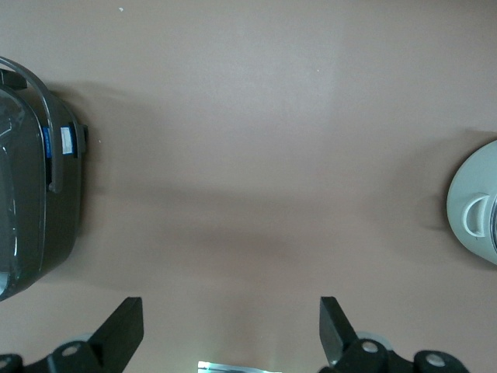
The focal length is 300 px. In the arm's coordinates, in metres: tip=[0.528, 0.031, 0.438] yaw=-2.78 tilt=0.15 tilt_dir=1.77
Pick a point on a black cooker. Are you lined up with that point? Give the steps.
Black cooker: at (31, 179)
Going straight down, the gripper lands at: (250, 169)
Error right in the image ~ -0.326 m
Error up in the image ~ 0.018 m, ignoring height (the point only appears below the landing spot because of the viewpoint)
Image right, in the arm's axes = (cos(yaw), sin(yaw)) = (cos(-2.78), sin(-2.78)) = (-0.935, -0.354)
Image up, in the arm's axes = (-sin(yaw), cos(yaw)) = (0.354, -0.935)
Move = error right * image right + error up * image up = -0.326 * (-0.935, -0.354) + 0.018 * (0.354, -0.935) = (0.311, 0.099) m
New position = tip + move = (0.528, 0.031) + (0.311, 0.099) = (0.839, 0.130) m
Distance to move = sqrt(0.311**2 + 0.099**2) = 0.326 m
Lined up (within 0.02 m)? 0.326 >= 0.02, so no
